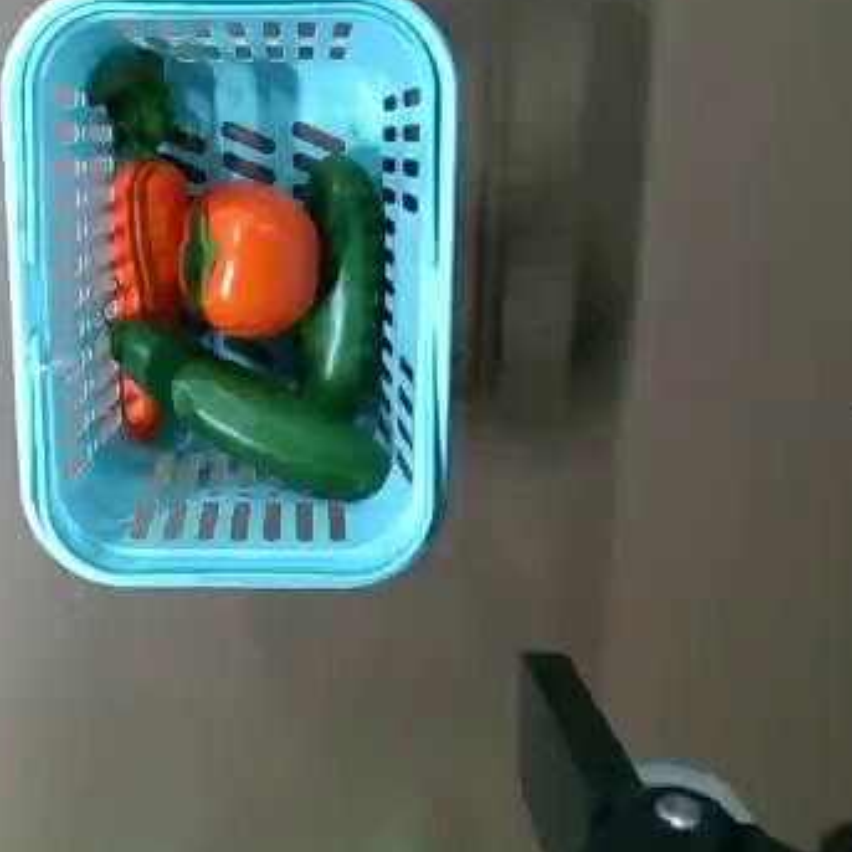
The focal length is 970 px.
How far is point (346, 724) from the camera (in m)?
0.64
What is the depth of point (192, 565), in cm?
45.2
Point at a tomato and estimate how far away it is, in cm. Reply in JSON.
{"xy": [252, 247], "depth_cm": 49.3}
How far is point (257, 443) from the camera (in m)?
0.50
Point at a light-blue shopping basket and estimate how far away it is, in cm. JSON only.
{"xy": [289, 73], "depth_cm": 55.7}
